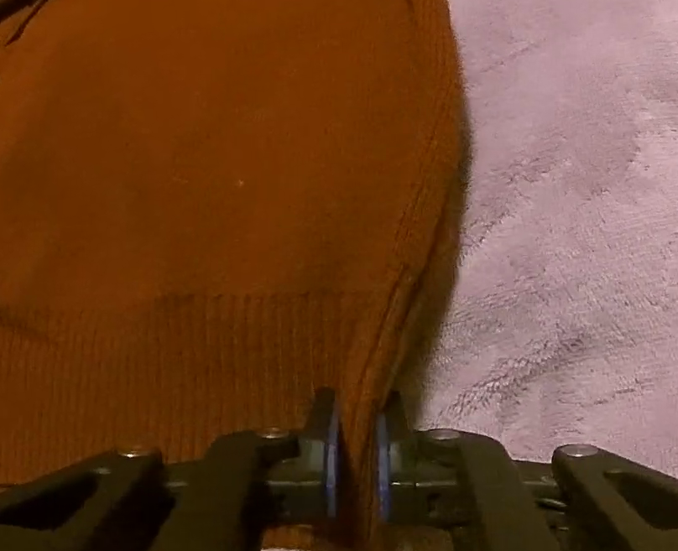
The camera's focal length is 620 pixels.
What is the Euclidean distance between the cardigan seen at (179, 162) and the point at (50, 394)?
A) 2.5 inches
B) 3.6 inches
B
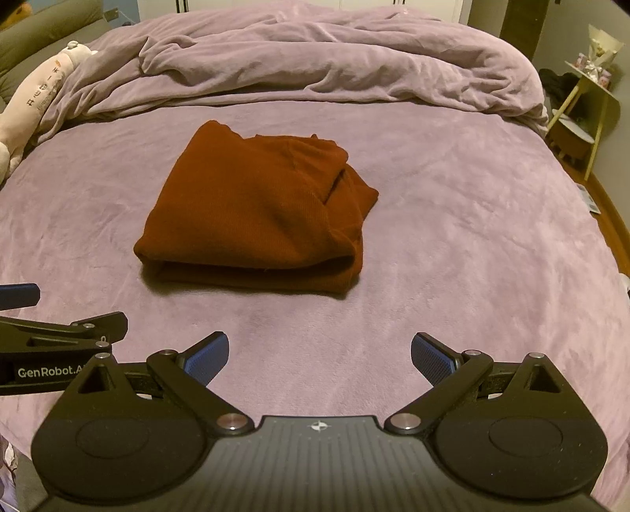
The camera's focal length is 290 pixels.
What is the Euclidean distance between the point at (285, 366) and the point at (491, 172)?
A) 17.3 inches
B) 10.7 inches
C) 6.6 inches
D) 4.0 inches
A
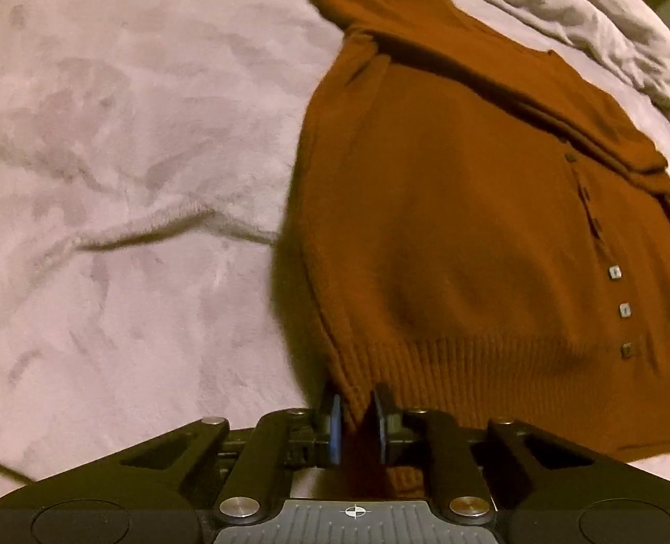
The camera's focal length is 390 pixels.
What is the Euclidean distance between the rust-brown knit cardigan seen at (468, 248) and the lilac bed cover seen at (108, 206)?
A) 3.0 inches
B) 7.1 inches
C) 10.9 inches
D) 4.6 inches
B
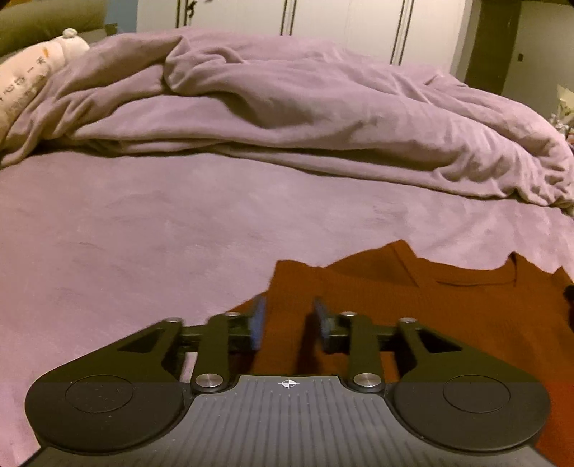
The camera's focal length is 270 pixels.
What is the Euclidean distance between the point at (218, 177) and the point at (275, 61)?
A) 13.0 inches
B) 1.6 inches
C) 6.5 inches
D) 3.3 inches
A
